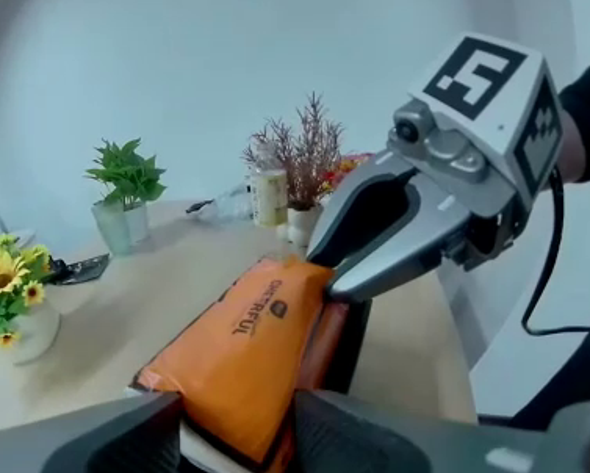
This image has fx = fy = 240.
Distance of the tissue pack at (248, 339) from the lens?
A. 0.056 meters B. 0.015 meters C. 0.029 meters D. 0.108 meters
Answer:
D.
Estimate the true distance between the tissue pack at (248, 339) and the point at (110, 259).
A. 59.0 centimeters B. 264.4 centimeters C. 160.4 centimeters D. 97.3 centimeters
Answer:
A.
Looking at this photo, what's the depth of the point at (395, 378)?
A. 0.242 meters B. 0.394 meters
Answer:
A.
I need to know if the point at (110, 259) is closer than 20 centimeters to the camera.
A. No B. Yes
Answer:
A.
